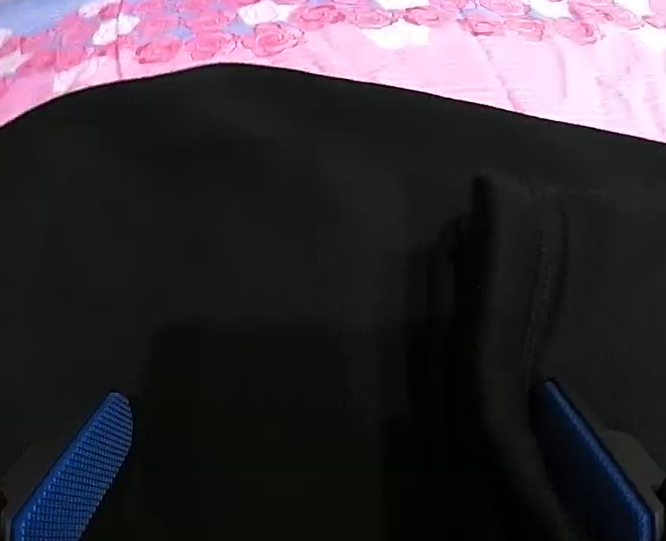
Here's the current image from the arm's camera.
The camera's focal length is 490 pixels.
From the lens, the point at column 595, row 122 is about 0.201 metres away.
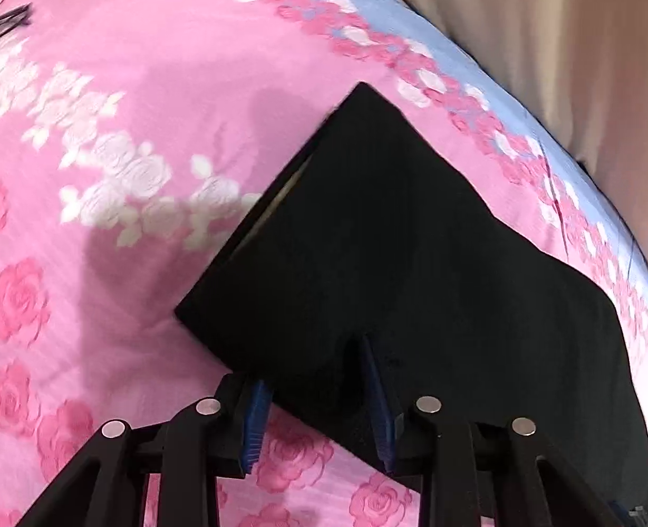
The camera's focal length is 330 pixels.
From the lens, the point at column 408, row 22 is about 0.322 metres away.
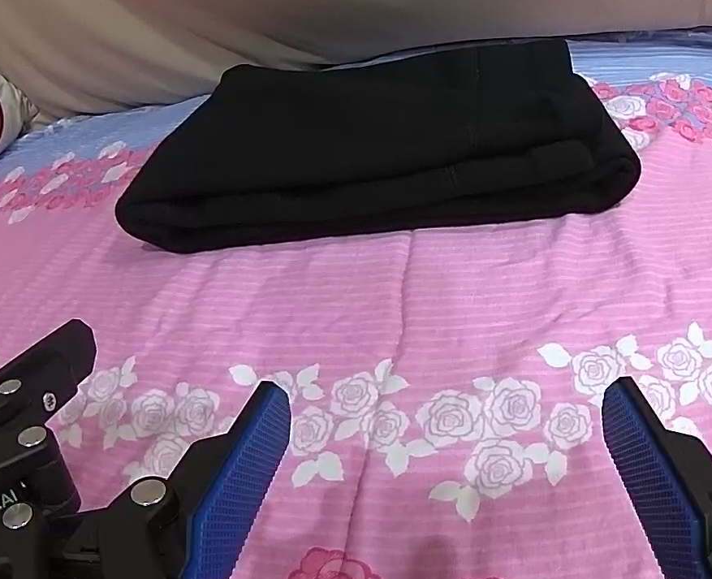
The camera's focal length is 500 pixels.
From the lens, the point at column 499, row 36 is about 0.427 metres away.
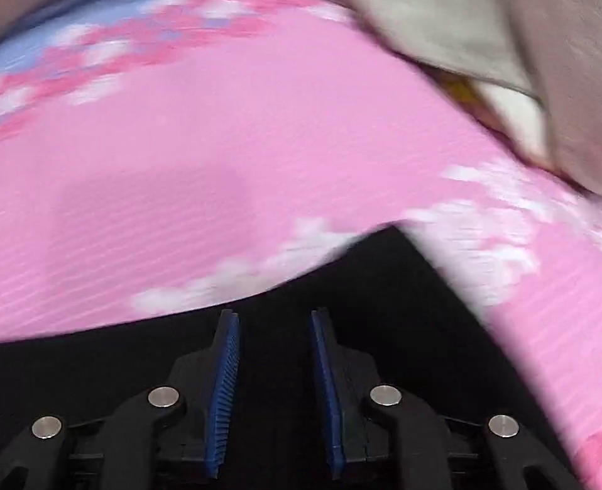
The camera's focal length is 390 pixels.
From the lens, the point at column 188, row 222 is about 0.205 metres away.
